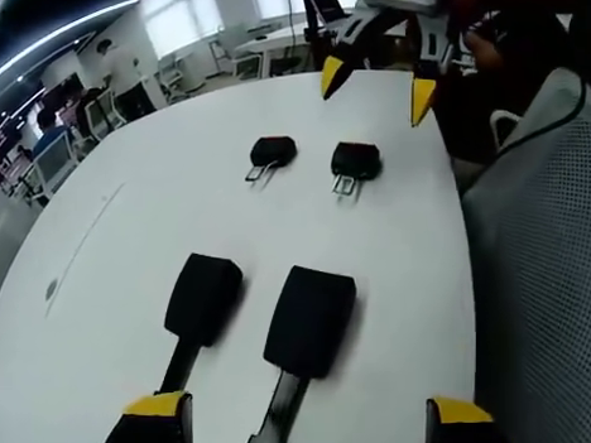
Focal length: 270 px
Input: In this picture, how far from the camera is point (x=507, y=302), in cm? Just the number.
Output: 15.8
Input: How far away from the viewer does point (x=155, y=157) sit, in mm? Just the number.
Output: 463
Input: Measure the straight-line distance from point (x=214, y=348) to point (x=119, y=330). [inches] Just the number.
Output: 4.9
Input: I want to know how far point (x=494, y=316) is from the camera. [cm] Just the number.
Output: 16.7
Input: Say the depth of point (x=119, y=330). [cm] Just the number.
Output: 22.1
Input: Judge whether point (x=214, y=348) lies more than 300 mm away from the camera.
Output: no
